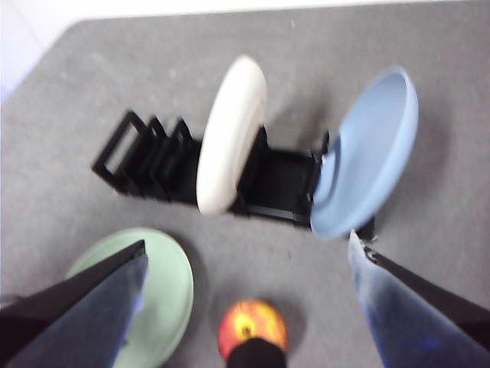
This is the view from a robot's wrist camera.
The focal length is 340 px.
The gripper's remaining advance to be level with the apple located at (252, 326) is 0.165 m.
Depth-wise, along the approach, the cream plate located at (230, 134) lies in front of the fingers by 0.222 m.
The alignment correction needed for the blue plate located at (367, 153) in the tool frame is 0.137 m right and 0.042 m down.
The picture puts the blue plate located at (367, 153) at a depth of 0.403 m.
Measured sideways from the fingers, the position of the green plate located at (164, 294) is 0.114 m left.
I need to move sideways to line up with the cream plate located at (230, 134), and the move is 0.020 m left.
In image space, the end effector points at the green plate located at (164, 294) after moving down.
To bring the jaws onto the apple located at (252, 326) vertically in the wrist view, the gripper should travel 0.196 m down.
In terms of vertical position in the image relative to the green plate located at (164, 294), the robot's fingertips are further up.
